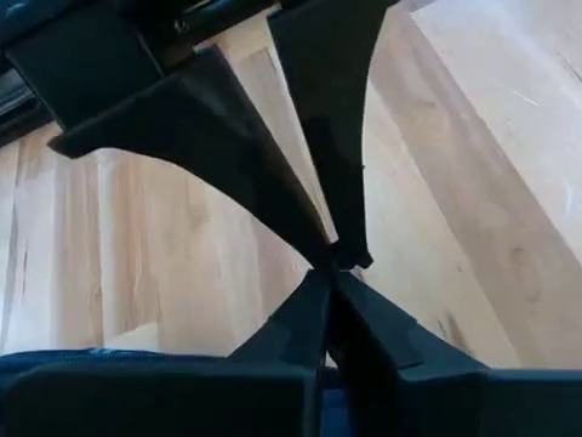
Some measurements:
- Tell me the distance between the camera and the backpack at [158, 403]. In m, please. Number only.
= 0.035
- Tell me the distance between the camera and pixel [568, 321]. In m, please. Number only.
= 0.175
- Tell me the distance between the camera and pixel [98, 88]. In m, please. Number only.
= 0.075
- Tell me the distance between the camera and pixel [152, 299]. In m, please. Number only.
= 0.251
